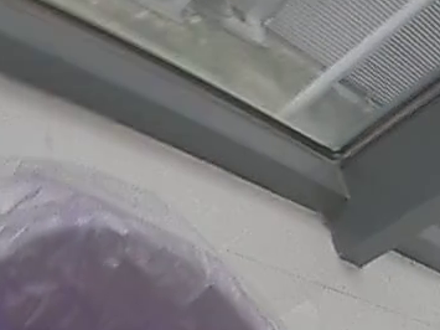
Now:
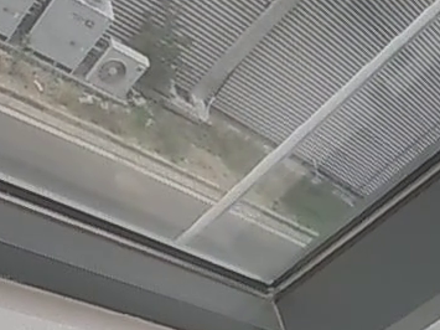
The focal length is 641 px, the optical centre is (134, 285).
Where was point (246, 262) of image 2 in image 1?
[316, 128]
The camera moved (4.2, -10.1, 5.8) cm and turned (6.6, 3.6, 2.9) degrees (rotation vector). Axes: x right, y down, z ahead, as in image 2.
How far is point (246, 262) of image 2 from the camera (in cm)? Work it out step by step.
Same point in image 1: (316, 128)
Lens distortion: too large to triangulate
Depth: about 87.8 cm
